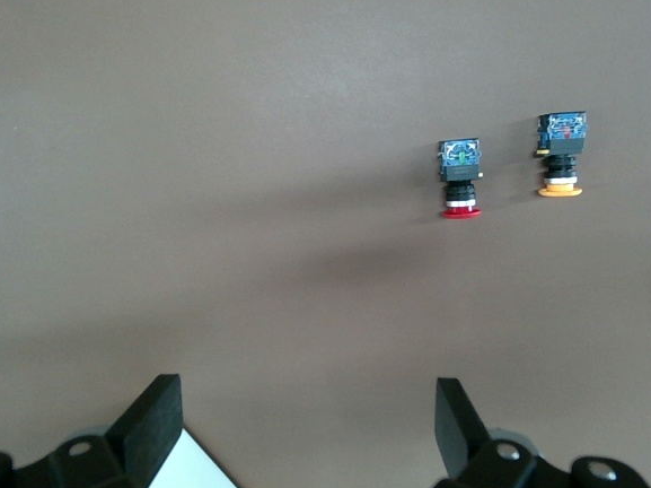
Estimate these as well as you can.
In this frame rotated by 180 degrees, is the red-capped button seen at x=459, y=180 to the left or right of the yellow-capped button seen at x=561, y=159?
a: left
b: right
b: right
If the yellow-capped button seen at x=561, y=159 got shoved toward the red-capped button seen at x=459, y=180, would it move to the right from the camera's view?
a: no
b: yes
a: no
